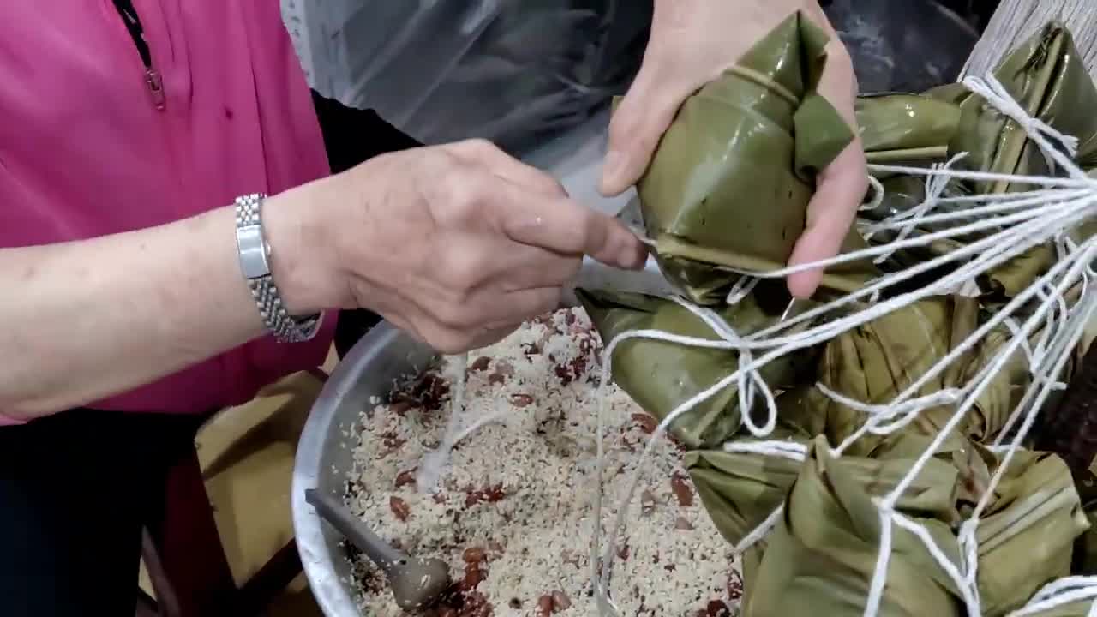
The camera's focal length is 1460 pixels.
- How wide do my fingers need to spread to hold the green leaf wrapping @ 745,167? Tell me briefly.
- Somewhere near 7.9 cm.
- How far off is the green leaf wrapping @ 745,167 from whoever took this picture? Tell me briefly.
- Around 47.2 cm.
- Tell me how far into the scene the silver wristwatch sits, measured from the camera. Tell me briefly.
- The camera is 53.9 cm from the silver wristwatch.
